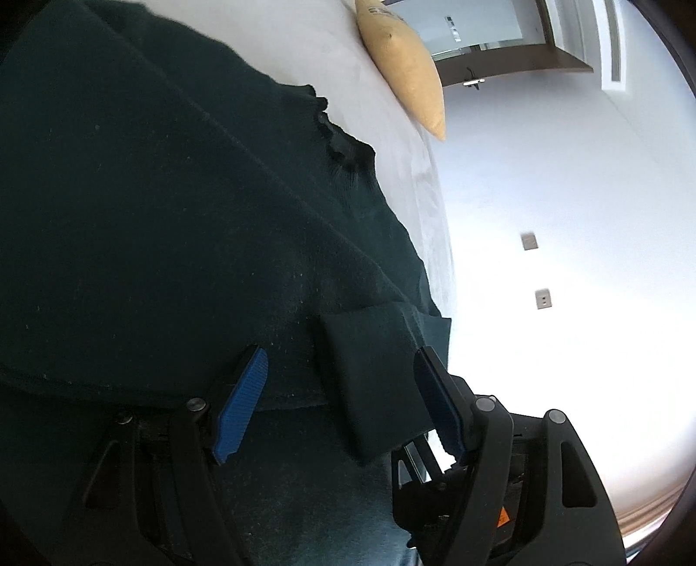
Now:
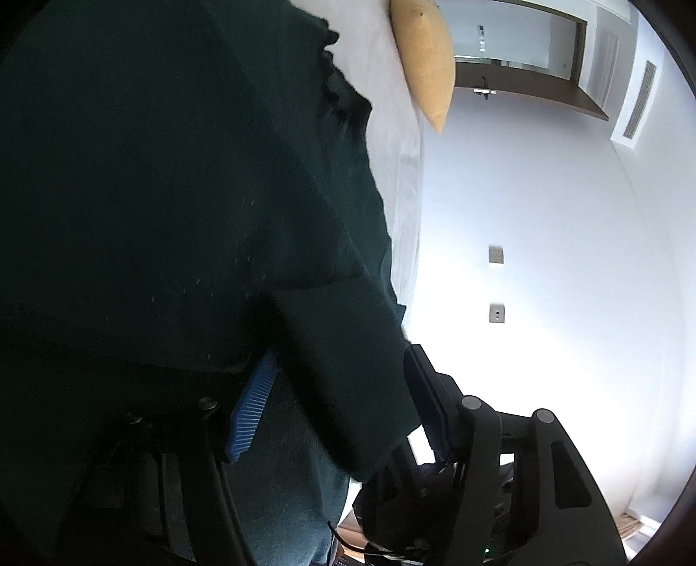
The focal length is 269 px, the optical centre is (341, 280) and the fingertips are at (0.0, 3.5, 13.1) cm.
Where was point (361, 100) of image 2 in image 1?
[364, 147]
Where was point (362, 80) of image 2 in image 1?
[357, 116]
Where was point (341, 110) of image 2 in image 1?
[349, 164]
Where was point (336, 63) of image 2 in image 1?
[332, 119]
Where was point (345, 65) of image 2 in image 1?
[338, 115]
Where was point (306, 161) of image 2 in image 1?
[332, 221]
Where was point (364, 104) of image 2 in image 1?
[367, 151]
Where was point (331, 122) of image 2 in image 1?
[343, 176]
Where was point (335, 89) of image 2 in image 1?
[338, 147]
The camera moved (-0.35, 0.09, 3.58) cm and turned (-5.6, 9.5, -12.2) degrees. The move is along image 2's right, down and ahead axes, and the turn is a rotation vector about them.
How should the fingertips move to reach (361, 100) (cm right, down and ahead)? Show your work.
Same point in image 1: (364, 147)
Lens distortion: too large to triangulate
Estimated depth ≈ 19.8 cm
Right of the camera ≈ 1.8 cm
Down from the camera ≈ -15.9 cm
Offset = (right, down, depth) - fingertips = (1.8, -15.9, 19.8) - (0.0, 3.5, 13.1) = (1.8, -19.4, 6.7) cm
Between the fingers? no
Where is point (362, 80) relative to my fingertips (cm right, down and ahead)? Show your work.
Same point in image 1: (357, 116)
Lens distortion: too large to triangulate
Estimated depth ≈ 22.5 cm
Right of the camera ≈ 2.2 cm
Down from the camera ≈ -21.0 cm
Offset = (right, down, depth) - fingertips = (2.2, -21.0, 22.5) - (0.0, 3.5, 13.1) = (2.2, -24.5, 9.4) cm
Between the fingers? no
